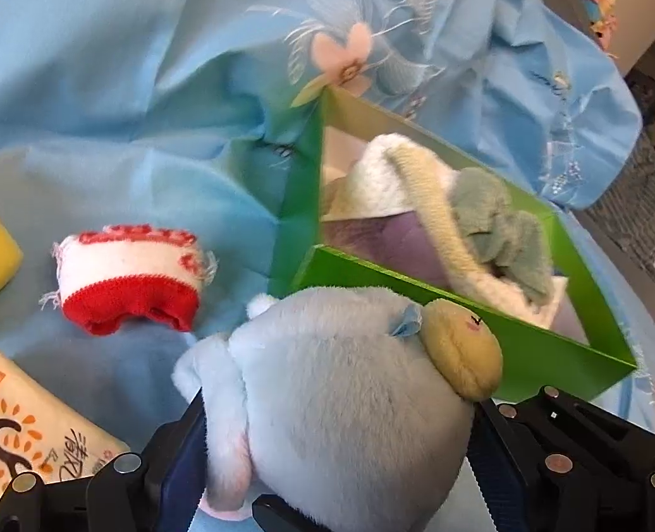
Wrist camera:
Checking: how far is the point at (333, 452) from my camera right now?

It's about 7.7 centimeters away.

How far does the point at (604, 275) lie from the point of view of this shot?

The point at (604, 275) sits about 57.2 centimeters away.

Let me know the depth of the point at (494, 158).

It's 55.2 centimeters away.

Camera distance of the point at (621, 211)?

It's about 107.7 centimeters away.

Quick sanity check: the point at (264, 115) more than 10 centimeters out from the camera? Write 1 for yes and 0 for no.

1

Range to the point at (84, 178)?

The point at (84, 178) sits about 19.3 centimeters away.

